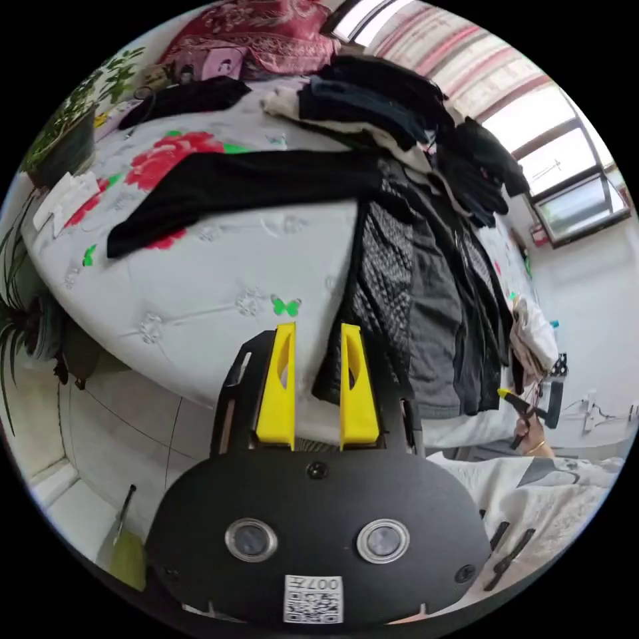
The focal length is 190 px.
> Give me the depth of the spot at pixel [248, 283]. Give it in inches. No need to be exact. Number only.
12
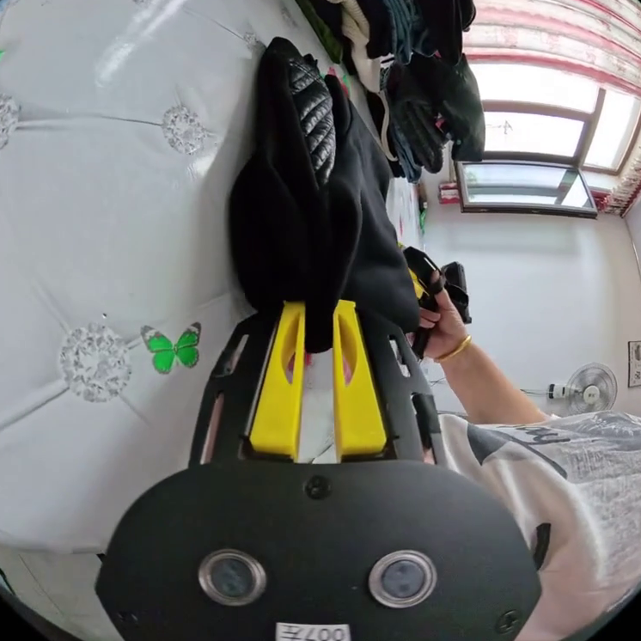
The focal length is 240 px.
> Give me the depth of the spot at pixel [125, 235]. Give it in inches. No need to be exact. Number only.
5
